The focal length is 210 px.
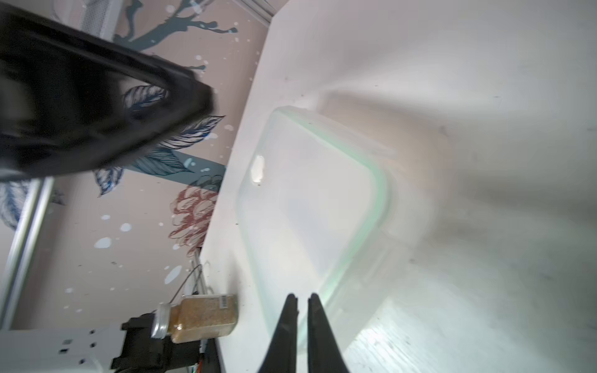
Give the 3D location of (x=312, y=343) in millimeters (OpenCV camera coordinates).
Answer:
(5, 48, 68)

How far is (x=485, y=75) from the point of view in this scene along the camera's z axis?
0.148 metres

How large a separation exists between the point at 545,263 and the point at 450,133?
90 millimetres

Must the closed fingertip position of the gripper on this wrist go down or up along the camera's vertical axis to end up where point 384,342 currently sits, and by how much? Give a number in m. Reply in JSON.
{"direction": "down", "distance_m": 0.062}

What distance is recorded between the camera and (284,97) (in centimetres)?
41.5

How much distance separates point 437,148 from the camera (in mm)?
162

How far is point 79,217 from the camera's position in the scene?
54.7cm

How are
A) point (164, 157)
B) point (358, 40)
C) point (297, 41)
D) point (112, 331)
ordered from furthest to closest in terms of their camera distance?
1. point (164, 157)
2. point (297, 41)
3. point (112, 331)
4. point (358, 40)

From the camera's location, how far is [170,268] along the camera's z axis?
678 mm

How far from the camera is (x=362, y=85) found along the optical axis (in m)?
0.245

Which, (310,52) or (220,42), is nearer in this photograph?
(310,52)

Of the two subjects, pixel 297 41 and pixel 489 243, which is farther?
pixel 297 41

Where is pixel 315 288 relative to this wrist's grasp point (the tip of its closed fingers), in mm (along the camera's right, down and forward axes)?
(10, 7, 30)

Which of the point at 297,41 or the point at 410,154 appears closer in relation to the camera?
the point at 410,154

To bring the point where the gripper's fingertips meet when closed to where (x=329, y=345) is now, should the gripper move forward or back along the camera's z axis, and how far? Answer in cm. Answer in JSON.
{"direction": "back", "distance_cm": 2.9}

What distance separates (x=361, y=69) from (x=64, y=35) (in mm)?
252

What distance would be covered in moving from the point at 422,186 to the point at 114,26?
0.700 metres

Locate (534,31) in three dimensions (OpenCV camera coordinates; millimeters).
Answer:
(151, -91, 133)

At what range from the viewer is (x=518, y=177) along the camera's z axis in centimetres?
12.3

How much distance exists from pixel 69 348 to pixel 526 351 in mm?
480

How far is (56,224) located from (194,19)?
0.618 m

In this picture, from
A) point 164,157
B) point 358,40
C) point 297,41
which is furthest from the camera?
point 164,157

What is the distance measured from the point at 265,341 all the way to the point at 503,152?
309 millimetres

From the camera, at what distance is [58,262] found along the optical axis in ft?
1.787

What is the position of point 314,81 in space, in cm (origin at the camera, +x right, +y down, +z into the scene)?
(2.6, -15.5, 33.6)

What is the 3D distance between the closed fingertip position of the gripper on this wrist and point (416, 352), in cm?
11.0

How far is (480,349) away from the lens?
4.68 inches
